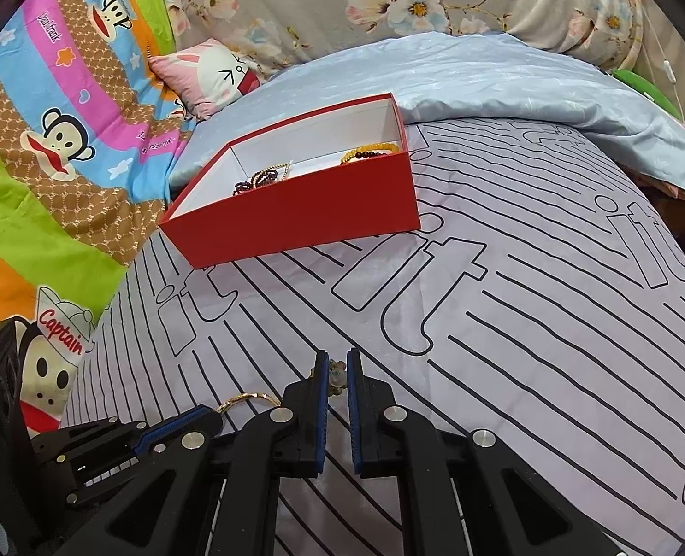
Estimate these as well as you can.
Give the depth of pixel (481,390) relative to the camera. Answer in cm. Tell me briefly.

Pixel (481,390) sits 12.5 cm from the camera.

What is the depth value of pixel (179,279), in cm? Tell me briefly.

Measured from the camera, pixel (179,279) is 27.1 cm away.

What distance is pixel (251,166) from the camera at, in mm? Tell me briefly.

Seen from the camera, pixel (251,166) lies at a depth of 367 mm.

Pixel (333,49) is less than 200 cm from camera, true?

yes

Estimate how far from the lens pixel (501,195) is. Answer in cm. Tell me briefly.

The depth of pixel (501,195) is 20.8 cm.

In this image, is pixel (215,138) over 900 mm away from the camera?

no

